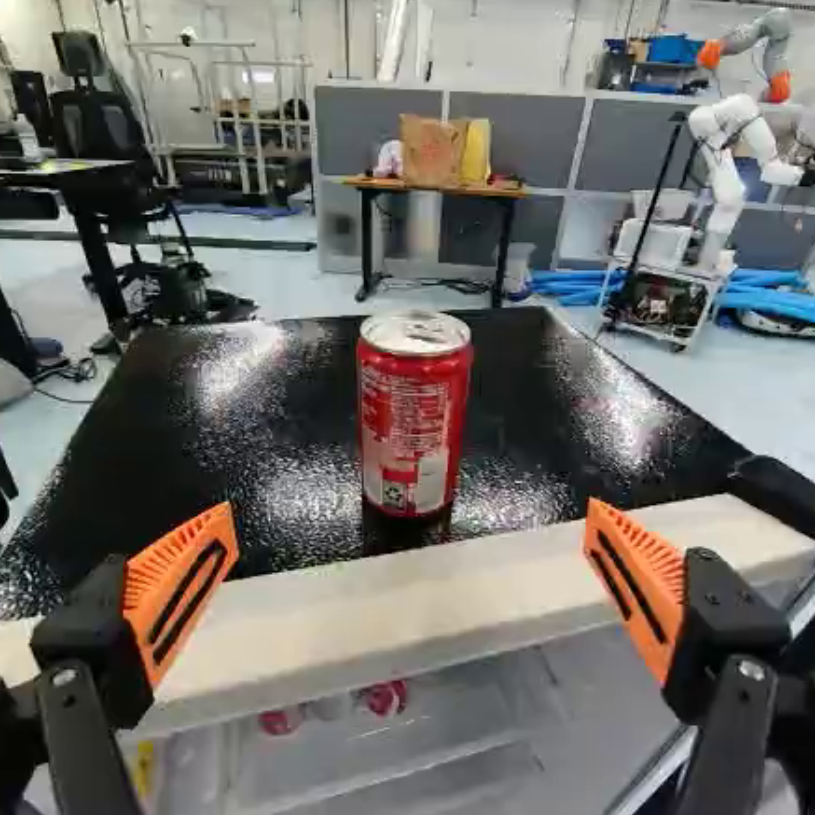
To place the fridge at (x=245, y=426) at the red can at (x=414, y=418), which direction across the image would it travel, left or right? Answer: Right.
In terms of width, is the red can at (x=414, y=418) smaller than 2cm? Return a boolean. Answer: False
The fridge at (x=245, y=426) is the goal; which way does the red can at (x=414, y=418) move relative to the camera: farther or closer? Answer: Farther.
